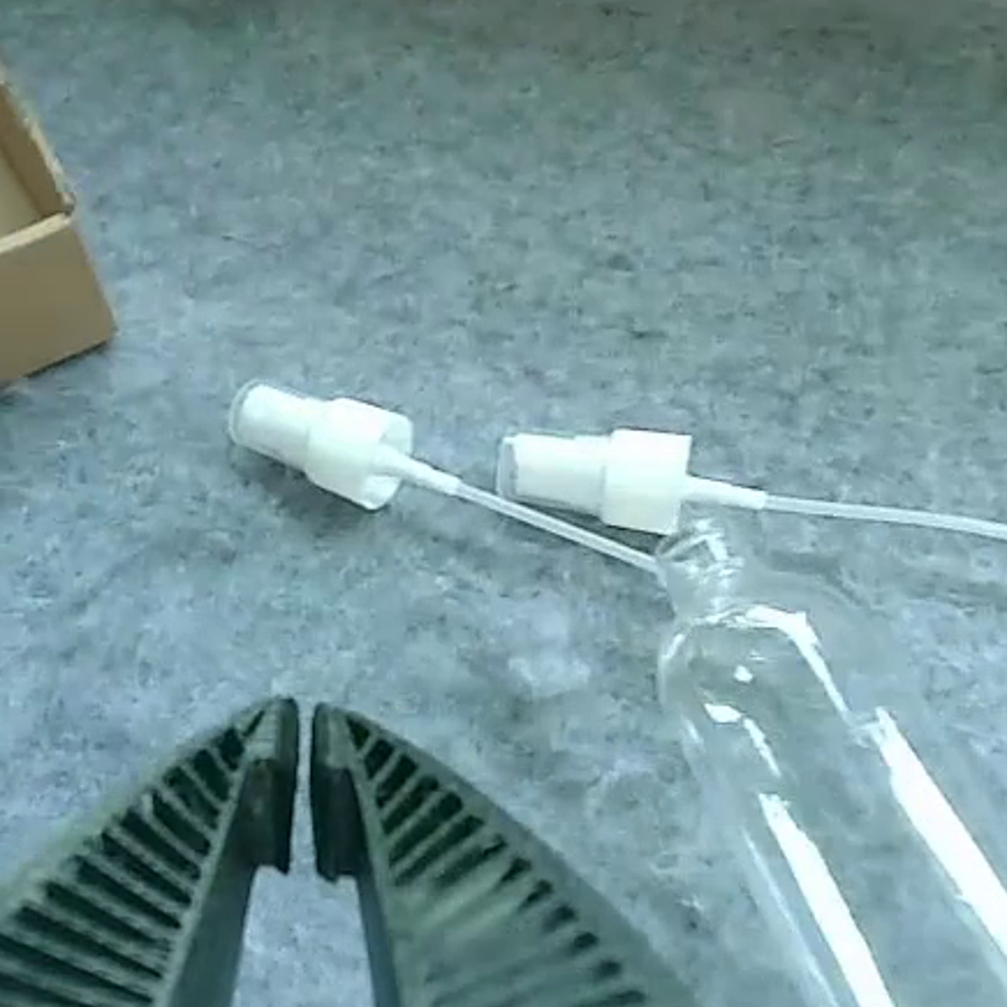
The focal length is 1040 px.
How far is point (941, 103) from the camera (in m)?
0.316
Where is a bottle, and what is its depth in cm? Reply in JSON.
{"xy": [936, 966], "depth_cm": 18.6}
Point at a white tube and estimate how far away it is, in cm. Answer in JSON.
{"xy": [818, 508], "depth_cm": 23.1}
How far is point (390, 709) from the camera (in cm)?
22.1
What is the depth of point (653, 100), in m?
0.326
